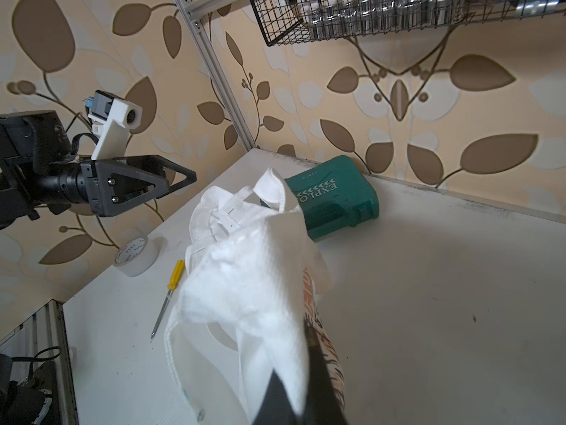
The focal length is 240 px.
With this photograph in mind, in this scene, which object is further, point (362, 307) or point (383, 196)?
point (383, 196)

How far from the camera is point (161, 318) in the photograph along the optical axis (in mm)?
519

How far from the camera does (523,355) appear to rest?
27.8 centimetres

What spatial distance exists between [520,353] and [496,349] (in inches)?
0.93

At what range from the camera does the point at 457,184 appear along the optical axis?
47.5 cm

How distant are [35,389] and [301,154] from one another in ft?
2.540

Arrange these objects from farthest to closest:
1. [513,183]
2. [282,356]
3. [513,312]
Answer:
[513,183]
[513,312]
[282,356]

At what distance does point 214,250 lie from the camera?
0.303ft

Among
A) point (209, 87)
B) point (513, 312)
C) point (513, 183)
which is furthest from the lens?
point (209, 87)

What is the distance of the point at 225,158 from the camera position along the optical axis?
3.031ft

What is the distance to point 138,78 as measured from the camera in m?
0.676

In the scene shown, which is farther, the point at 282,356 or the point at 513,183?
the point at 513,183

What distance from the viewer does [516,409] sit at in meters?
0.253

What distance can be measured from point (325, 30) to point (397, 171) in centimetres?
35.0

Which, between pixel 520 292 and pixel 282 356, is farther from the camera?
pixel 520 292

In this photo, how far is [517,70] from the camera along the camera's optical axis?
1.051 ft

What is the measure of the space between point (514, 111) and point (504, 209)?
0.159 meters

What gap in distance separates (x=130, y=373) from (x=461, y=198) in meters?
0.711

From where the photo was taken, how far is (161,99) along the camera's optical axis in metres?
0.729

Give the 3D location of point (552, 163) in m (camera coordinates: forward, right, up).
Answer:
(0.361, 0.437, 0.074)

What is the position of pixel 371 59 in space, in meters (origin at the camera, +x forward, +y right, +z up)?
(0.433, 0.167, 0.267)

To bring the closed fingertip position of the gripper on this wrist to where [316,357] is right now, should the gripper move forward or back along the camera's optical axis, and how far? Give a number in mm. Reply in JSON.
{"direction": "back", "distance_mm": 24}

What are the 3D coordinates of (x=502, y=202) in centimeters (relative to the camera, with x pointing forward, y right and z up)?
(43.2, 42.0, 1.9)

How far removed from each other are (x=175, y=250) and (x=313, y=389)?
66.6 cm

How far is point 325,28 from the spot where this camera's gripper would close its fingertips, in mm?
331

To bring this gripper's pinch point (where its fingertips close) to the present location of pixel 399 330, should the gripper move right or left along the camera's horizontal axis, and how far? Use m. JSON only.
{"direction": "right", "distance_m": 0.167}

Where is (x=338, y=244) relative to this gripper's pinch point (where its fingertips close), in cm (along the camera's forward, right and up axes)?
(39.1, 11.1, -1.2)
